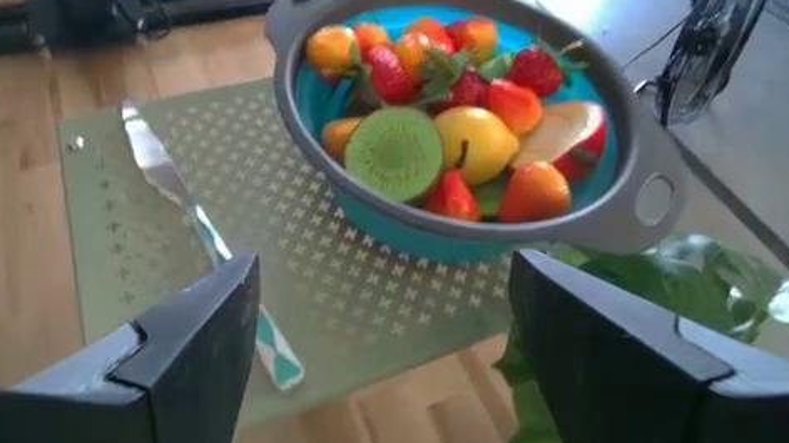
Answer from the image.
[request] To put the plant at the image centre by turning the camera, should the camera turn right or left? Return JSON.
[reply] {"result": "right"}
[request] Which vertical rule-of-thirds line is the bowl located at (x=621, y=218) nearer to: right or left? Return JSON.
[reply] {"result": "right"}
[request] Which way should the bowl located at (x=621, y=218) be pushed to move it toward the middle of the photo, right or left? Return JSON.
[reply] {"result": "left"}
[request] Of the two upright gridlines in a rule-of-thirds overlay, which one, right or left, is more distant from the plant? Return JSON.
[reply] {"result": "left"}
